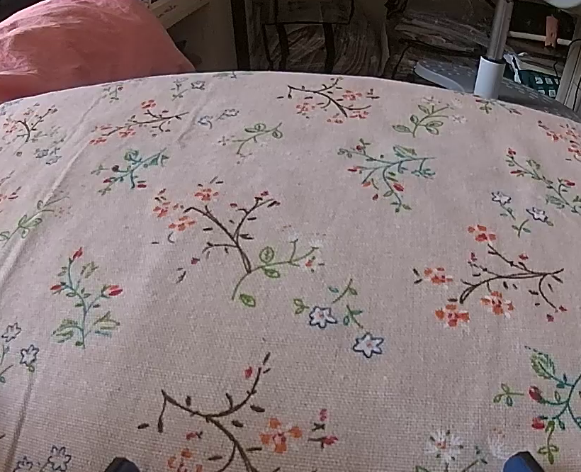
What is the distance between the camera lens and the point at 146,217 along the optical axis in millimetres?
182

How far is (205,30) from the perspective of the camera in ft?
3.032

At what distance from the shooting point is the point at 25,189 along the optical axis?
0.213 meters

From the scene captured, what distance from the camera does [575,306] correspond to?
0.132 m

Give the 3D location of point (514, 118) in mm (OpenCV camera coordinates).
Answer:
(128, -76, 228)

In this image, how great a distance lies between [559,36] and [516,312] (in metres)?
1.308

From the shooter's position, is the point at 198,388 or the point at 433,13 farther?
the point at 433,13

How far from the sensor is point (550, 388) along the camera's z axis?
0.361 feet

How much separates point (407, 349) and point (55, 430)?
11.3 cm

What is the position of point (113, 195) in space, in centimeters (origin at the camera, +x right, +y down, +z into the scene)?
(-8.3, -2.3, 19.6)

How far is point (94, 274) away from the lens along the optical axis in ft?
0.524

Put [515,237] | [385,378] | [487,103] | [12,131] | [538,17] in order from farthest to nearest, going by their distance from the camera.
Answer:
[538,17] > [12,131] > [487,103] > [515,237] > [385,378]

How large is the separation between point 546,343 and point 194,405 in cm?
11.4

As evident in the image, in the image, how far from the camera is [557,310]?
0.132 meters

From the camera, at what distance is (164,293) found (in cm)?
15.0

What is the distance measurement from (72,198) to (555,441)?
0.736ft

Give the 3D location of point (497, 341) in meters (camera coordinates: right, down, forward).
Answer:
(0.066, 0.031, 0.125)

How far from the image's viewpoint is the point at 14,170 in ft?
0.757

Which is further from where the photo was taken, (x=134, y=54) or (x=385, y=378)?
(x=134, y=54)

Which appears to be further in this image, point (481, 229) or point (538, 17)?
point (538, 17)

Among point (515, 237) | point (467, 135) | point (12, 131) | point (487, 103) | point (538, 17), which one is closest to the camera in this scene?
point (515, 237)

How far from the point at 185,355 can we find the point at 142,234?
0.213ft

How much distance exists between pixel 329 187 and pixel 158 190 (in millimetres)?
77
